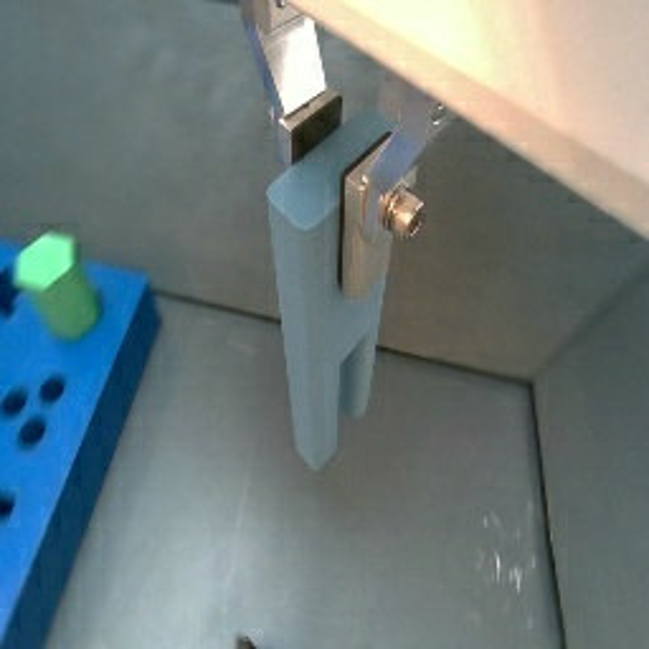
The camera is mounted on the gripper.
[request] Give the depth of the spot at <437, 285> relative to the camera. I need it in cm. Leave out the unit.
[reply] 36.8
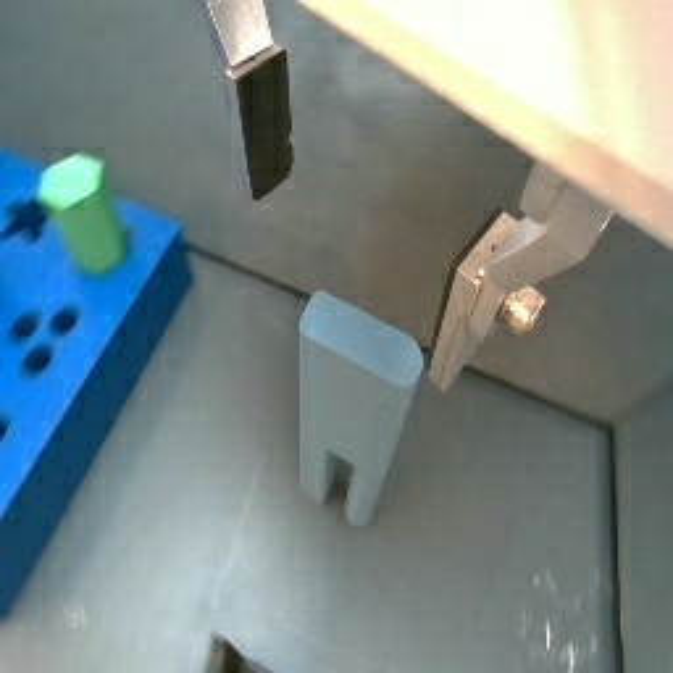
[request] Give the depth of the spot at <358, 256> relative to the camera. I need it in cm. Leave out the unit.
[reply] 34.5
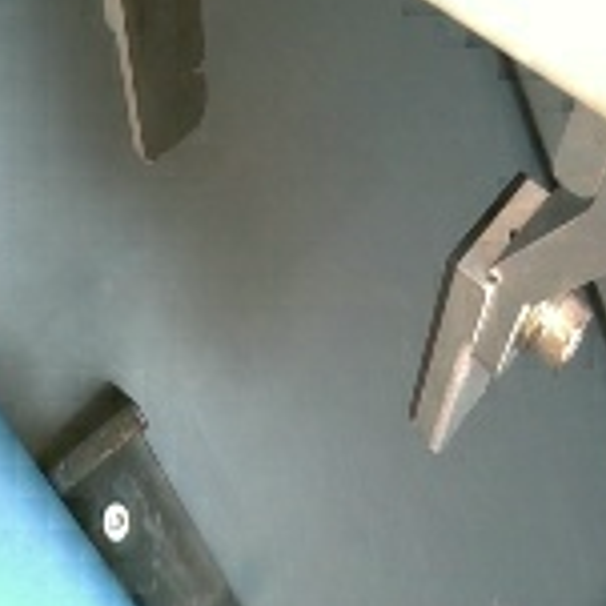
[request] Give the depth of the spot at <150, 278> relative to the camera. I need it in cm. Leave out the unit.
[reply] 23.9
